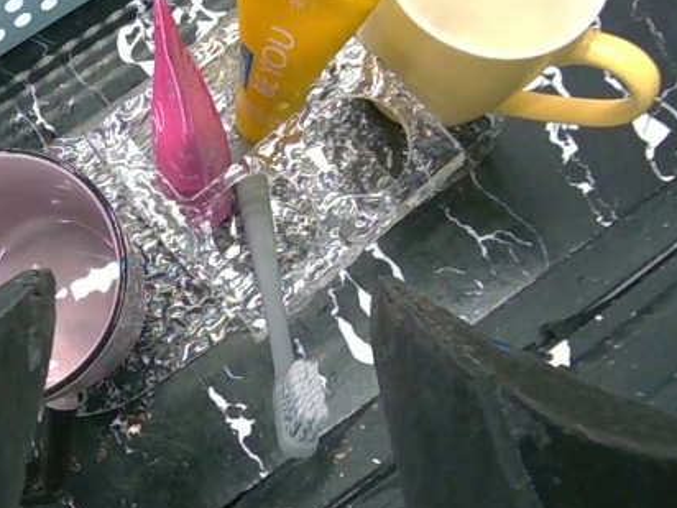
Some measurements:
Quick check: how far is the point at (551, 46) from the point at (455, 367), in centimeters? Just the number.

18

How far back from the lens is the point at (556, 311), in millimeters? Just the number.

349

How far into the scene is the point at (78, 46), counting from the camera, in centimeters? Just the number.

33

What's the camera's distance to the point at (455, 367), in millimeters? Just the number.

104

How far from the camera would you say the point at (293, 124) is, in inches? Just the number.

10

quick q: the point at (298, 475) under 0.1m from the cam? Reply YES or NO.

NO

